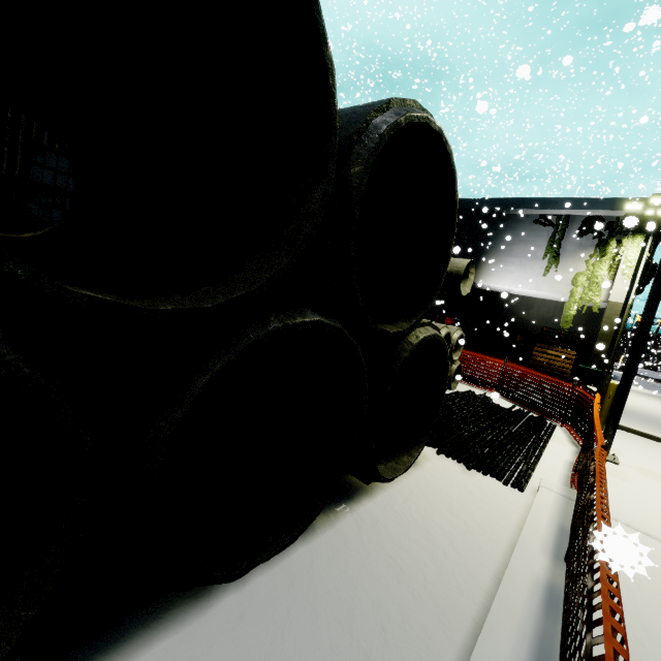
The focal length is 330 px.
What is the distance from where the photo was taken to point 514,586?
2.53 m

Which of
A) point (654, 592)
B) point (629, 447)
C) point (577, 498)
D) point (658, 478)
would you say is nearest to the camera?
point (654, 592)

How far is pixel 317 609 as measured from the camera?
2.15 metres

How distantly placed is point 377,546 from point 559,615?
1.33 metres

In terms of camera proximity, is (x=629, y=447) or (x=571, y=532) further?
(x=629, y=447)

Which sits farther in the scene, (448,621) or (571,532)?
(571,532)

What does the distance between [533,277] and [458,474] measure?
21694 mm

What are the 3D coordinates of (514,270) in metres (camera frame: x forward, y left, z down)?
(22.61, -12.61, -4.13)

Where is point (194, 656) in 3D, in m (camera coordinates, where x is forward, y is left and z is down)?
(1.75, 0.72, 1.73)

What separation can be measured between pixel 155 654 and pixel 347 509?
185 cm

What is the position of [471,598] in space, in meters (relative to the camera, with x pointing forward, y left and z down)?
(2.52, -1.07, 2.04)

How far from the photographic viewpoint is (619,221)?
63.3 feet

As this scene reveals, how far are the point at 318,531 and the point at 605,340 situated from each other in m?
22.8

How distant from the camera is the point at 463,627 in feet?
7.43

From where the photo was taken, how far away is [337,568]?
252 centimetres

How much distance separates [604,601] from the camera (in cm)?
108

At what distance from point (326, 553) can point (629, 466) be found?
23.4 feet

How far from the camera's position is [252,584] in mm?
2223

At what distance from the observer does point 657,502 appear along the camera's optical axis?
5.07 meters

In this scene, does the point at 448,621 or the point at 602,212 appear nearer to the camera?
the point at 448,621

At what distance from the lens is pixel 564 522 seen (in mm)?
3605

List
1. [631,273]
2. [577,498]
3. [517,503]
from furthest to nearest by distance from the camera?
[631,273], [517,503], [577,498]

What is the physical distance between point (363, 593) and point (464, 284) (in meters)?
9.41
